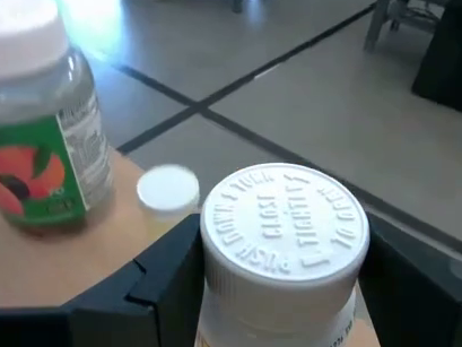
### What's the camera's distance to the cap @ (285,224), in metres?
Its depth is about 0.091 metres.

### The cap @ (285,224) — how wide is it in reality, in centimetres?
I'd put it at 3.9 centimetres.

